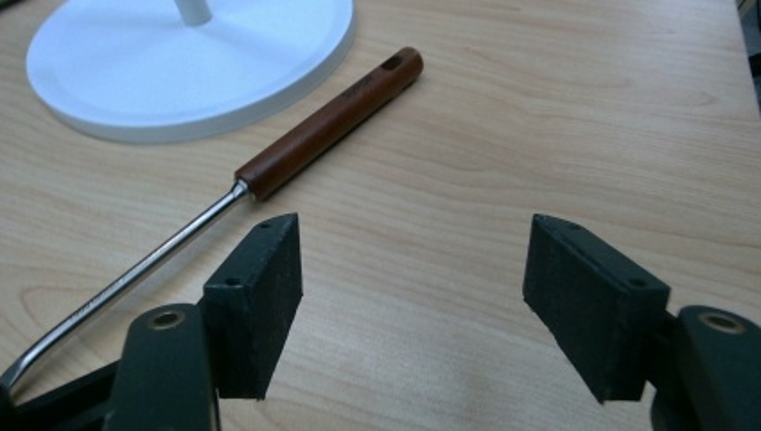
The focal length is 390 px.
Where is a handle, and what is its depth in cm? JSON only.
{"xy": [329, 124], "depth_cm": 19.2}
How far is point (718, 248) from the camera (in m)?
0.162
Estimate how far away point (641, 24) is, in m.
0.254
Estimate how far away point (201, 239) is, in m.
0.175
